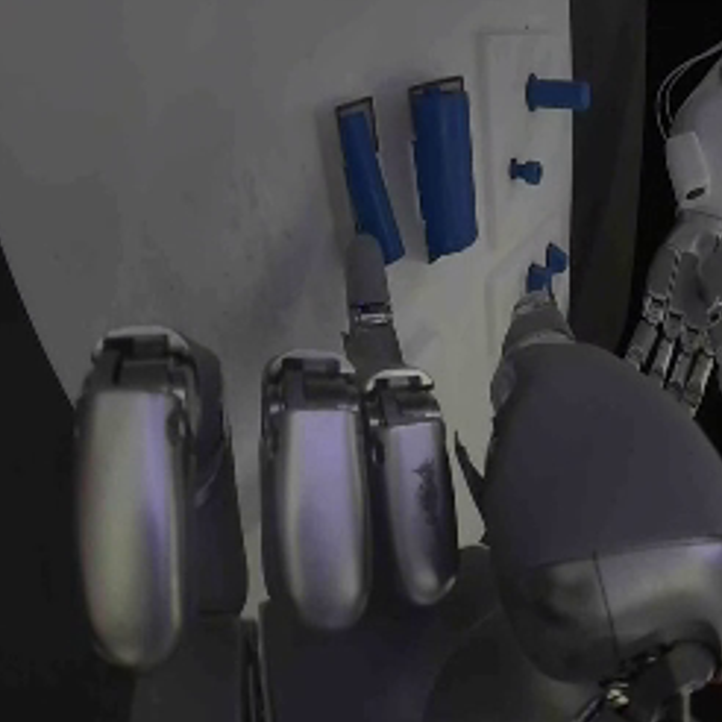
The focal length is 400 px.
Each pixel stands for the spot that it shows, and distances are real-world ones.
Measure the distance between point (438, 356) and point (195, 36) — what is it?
7.11 inches

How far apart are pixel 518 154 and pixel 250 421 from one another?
0.215 metres

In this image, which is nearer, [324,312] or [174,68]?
[174,68]

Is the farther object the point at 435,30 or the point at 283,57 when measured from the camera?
the point at 435,30

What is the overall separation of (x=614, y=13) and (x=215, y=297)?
0.504 m

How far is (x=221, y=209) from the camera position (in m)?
0.132

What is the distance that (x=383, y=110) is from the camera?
0.164 m

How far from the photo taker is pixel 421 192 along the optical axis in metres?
0.172

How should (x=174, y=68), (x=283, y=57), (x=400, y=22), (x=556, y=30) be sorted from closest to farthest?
(x=174, y=68) < (x=283, y=57) < (x=400, y=22) < (x=556, y=30)

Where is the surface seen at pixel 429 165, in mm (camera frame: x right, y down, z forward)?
(28, -69, 163)

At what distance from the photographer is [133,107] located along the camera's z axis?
104mm

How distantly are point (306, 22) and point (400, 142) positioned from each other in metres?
0.064

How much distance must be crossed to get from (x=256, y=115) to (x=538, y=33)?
8.84 inches

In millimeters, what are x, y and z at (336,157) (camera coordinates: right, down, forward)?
(-12, -67, 157)

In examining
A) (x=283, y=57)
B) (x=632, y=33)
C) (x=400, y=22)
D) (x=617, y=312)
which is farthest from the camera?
(x=617, y=312)

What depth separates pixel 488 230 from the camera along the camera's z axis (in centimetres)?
24.0

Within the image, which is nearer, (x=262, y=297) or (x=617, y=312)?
(x=262, y=297)

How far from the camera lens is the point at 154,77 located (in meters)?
0.106

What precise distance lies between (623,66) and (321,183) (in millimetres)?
490

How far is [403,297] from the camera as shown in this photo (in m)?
0.201

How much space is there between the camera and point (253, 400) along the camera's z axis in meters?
0.156

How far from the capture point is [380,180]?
15.1cm

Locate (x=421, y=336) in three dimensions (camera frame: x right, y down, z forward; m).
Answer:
(0.033, -0.011, 0.218)
